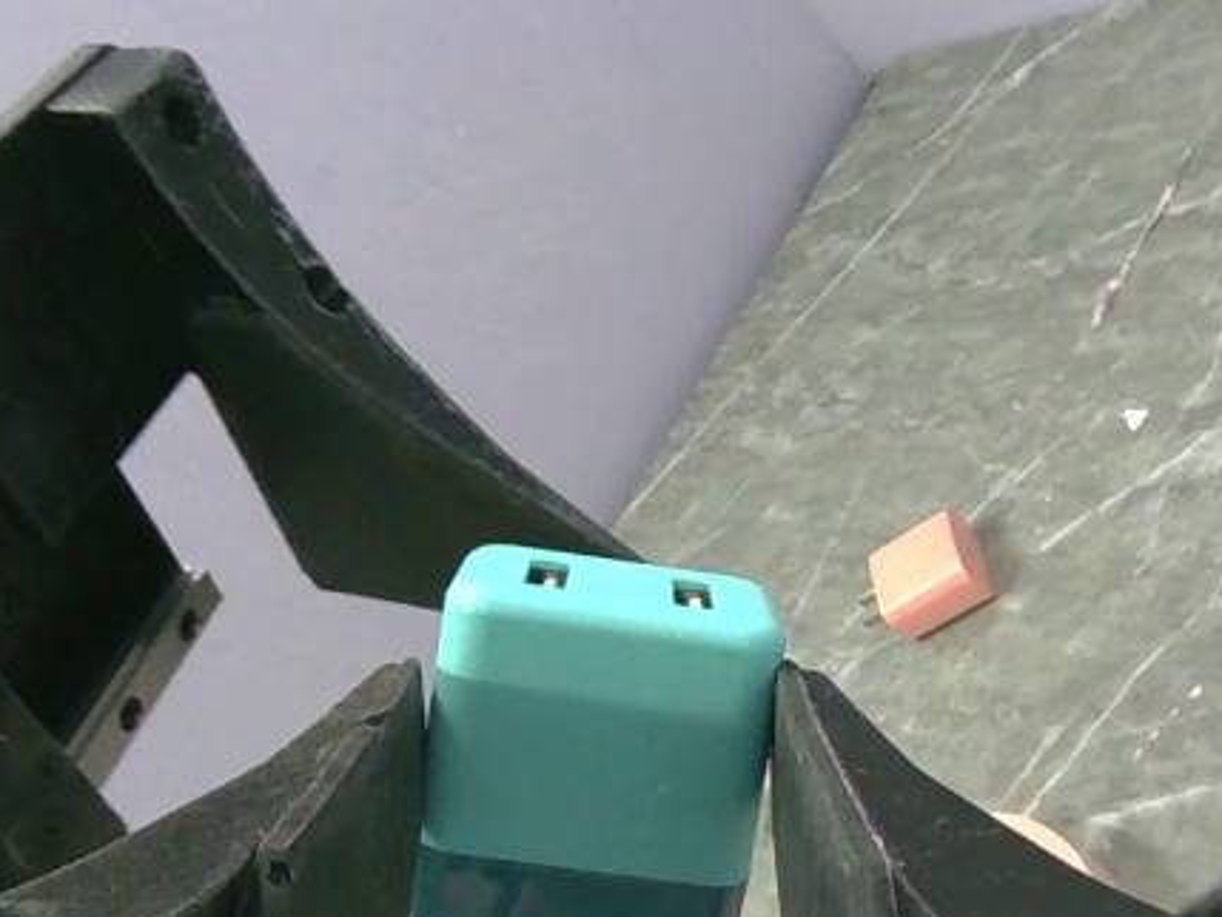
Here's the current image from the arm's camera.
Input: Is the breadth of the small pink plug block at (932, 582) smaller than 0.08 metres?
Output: yes
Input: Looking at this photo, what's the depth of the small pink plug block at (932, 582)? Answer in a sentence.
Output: From the lens, the small pink plug block at (932, 582) is about 51.9 centimetres away.
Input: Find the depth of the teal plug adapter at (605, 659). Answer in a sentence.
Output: The estimated depth of the teal plug adapter at (605, 659) from the camera is 14.2 centimetres.
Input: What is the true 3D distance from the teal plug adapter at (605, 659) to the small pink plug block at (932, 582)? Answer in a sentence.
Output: From the teal plug adapter at (605, 659) to the small pink plug block at (932, 582) it is 39.7 centimetres.
